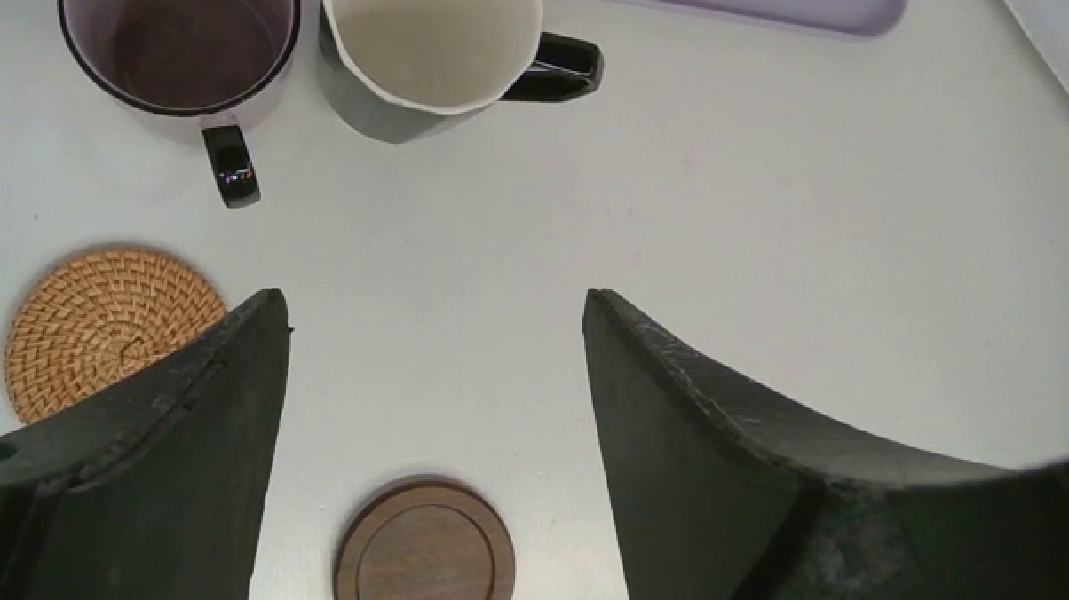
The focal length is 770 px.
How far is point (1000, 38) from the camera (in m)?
0.482
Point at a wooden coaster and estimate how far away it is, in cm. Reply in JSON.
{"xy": [423, 561], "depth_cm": 37.1}
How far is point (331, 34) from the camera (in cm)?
27.7
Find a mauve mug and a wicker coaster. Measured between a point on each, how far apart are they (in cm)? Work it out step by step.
Mauve mug: pixel (180, 2), depth ~ 36.1 cm
Wicker coaster: pixel (110, 327), depth ~ 34.9 cm
Offset across the image ~ 15.5 cm
Depth offset = 36.1 - 34.9 = 1.2 cm
Total distance = sqrt(offset across the image**2 + depth offset**2) = sqrt(15.5**2 + 1.2**2) = 15.5 cm
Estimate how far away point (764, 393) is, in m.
0.093
